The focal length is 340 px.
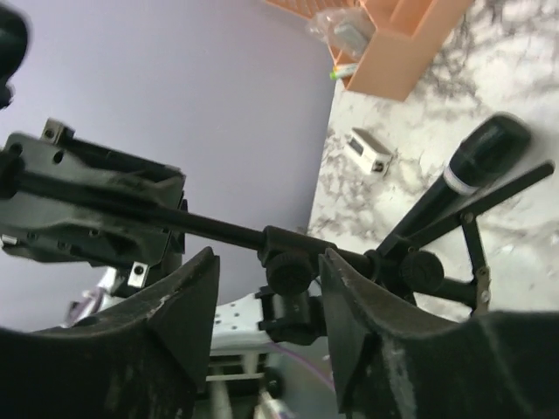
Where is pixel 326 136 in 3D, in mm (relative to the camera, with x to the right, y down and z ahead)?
(90, -154, 698)

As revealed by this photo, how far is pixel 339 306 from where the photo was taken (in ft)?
0.350

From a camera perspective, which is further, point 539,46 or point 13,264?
point 13,264

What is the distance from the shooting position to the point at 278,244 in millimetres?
167

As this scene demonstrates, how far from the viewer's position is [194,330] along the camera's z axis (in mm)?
110

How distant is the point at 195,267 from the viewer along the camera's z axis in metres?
0.118

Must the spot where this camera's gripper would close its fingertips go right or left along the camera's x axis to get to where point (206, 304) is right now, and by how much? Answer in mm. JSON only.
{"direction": "left", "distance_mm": 22}

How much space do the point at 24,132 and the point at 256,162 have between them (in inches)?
16.68

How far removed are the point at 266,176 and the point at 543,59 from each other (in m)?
0.528

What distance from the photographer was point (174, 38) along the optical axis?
2.045 ft

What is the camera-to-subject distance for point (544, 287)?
274mm

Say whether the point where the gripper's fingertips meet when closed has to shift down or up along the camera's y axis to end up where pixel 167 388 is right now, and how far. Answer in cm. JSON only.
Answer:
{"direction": "down", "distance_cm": 2.5}

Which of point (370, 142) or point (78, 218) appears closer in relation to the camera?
point (78, 218)

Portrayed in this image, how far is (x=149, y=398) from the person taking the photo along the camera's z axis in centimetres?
7.5

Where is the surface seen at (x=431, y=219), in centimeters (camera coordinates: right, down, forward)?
(16.1, 0.8, 36.8)

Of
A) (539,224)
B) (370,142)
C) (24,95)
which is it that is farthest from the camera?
(24,95)

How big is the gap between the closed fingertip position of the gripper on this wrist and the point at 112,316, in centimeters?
7.9

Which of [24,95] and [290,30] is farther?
[290,30]

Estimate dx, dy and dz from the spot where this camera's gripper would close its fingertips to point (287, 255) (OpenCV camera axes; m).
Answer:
(0.008, 0.001, 0.011)

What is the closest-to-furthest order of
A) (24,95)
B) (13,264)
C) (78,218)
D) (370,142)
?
(78,218), (370,142), (24,95), (13,264)

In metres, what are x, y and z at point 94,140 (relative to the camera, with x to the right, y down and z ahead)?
(-0.350, -0.133, 0.634)

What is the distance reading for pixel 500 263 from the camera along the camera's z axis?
312 mm

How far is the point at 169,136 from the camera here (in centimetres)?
67.0

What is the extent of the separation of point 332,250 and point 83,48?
0.656 metres

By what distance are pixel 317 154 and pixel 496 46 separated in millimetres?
451

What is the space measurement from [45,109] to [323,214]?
54.1 centimetres

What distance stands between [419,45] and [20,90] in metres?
0.640
